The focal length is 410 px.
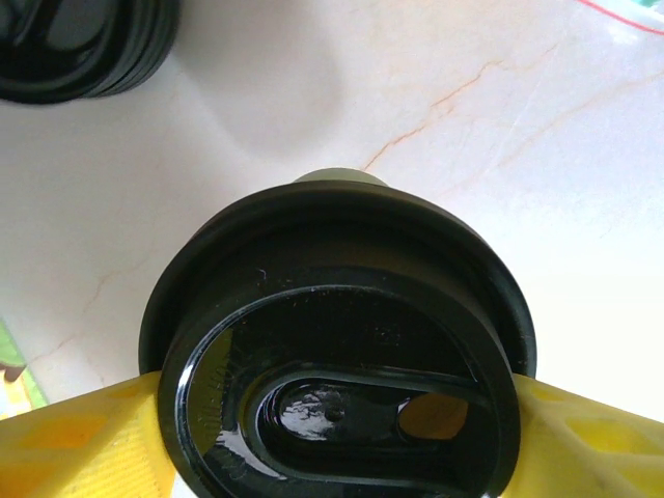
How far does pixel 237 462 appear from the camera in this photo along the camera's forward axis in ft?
0.291

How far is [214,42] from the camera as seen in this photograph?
7.46 inches

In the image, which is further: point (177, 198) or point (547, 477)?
point (177, 198)

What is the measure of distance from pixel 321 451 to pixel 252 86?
168 mm

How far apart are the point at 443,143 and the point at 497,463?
0.161 meters

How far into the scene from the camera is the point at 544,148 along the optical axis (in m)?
0.207

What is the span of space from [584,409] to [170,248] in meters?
0.210

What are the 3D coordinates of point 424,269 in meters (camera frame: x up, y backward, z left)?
(-0.004, -0.075, -0.017)

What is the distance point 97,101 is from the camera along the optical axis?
20.0cm

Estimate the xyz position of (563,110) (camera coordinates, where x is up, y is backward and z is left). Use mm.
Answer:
(68, -199, -115)

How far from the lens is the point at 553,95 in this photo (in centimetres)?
19.7

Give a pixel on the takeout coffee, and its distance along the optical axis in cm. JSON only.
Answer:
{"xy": [342, 343], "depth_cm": 8.0}

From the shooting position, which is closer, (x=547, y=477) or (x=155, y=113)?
(x=547, y=477)

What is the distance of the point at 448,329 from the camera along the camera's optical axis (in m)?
0.074

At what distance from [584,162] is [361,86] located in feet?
0.400

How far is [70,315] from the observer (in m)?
0.250

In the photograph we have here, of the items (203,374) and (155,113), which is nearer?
(203,374)

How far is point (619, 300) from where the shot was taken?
24.0 cm
